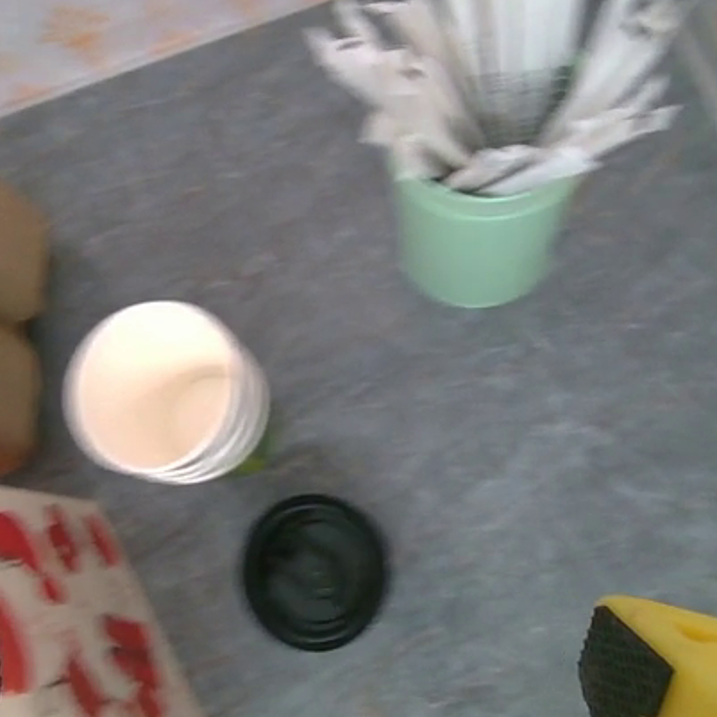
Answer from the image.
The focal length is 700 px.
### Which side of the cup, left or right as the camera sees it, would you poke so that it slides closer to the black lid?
left

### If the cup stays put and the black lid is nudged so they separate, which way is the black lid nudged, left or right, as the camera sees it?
right

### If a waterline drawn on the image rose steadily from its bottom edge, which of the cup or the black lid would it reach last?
the cup

